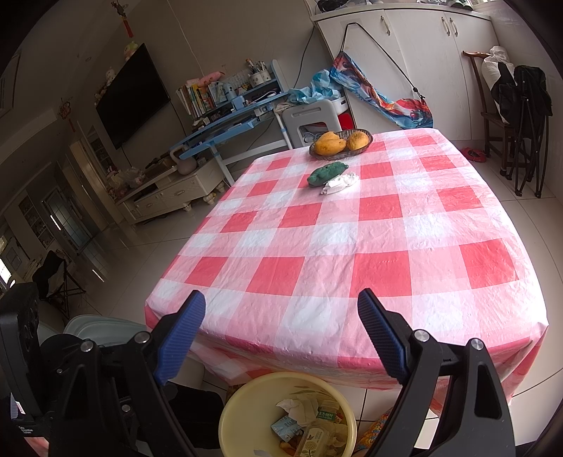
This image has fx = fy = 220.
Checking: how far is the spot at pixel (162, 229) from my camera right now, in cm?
185.3 centimetres

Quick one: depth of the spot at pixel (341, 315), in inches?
6.7 inches

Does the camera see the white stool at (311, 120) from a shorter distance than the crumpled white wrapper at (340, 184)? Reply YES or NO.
NO

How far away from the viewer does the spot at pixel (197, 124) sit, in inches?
54.3 inches

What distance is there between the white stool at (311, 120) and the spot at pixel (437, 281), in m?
1.238 metres

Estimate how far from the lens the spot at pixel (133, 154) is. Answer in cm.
206.0 centimetres

